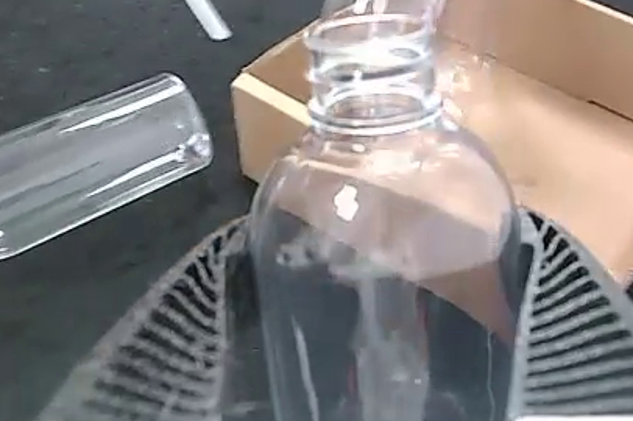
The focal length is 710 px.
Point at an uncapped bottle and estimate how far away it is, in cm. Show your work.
Pixel: (55, 162)
Edges: (24, 125), (65, 231)
Size in the image = sqrt((65 - 24)**2 + (231 - 125)**2) = 114 px
True size ~ 4.3 cm
Distance = focal length * true size / size in the image = 710 * 4.3 / 114 = 26.8 cm
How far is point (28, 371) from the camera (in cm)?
22.9
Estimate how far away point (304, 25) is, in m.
0.371
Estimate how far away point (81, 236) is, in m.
0.268
